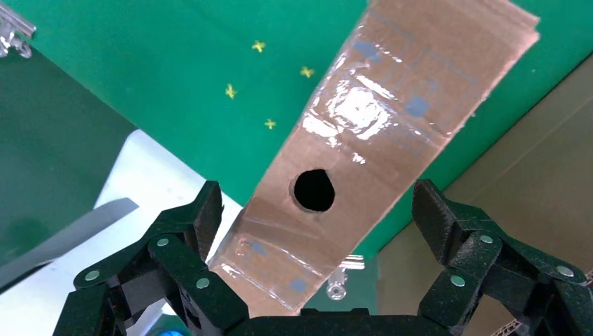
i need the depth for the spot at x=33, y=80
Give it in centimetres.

44.7

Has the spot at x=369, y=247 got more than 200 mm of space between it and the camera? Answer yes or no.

yes

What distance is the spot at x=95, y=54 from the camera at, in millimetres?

395

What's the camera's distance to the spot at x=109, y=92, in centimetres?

41.1

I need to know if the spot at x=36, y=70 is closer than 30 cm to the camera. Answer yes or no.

no

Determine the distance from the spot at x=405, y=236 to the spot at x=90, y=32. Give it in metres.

0.473

